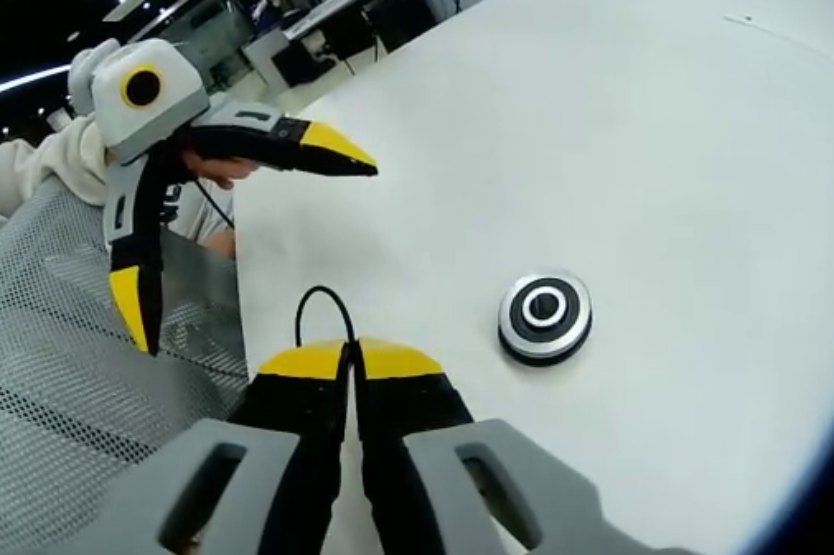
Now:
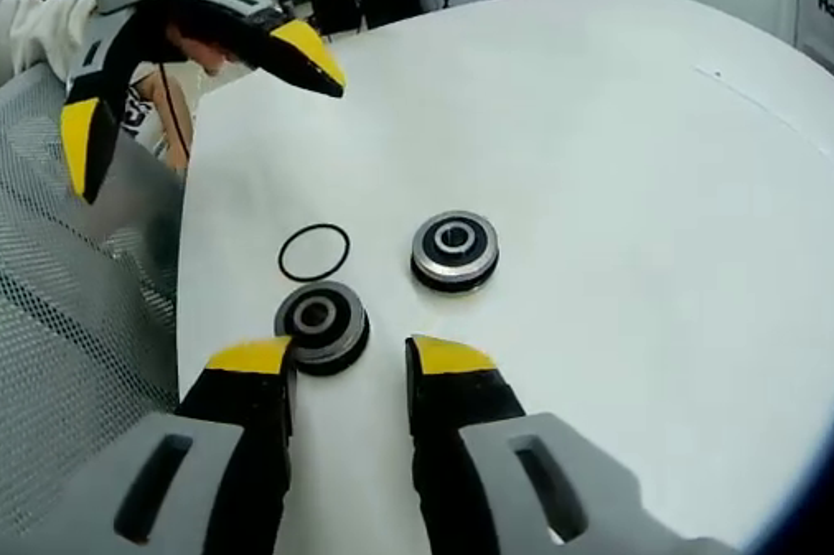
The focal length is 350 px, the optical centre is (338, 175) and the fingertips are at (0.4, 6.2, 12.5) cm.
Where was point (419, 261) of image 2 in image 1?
[509, 338]
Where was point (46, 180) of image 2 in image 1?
[87, 289]
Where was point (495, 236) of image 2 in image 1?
[586, 292]
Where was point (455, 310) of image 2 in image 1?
[553, 380]
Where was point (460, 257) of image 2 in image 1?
[554, 329]
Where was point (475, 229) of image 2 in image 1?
[564, 292]
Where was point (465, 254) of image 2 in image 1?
[559, 324]
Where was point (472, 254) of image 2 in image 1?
[565, 323]
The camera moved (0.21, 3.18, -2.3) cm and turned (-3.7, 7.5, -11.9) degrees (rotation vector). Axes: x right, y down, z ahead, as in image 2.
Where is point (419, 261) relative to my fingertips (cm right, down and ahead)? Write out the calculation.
In image 1: (509, 338)
Lens distortion: too large to triangulate
Depth by eye ≈ 15.4 cm
Right of the camera ≈ 3.7 cm
Down from the camera ≈ 3.9 cm
From the fingertips = (right, down, depth) − fingertips = (3.7, 3.9, 15.4) − (0.4, 6.2, 12.5) = (3.3, -2.3, 2.9) cm
Between the fingers? no
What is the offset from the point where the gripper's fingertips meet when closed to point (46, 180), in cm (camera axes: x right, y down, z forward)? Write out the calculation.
In image 1: (87, 289)
Lens distortion: too large to triangulate
Depth by eye ≈ 18.3 cm
Right of the camera ≈ -20.5 cm
Down from the camera ≈ 0.3 cm
From the fingertips = (right, down, depth) − fingertips = (-20.5, 0.3, 18.3) − (0.4, 6.2, 12.5) = (-20.9, -5.9, 5.8) cm
Between the fingers? no
